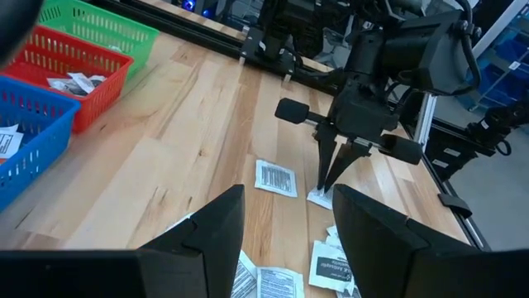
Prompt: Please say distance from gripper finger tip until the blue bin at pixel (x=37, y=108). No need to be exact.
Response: The straight-line distance between the gripper tips and the blue bin at pixel (x=37, y=108) is 11 inches.

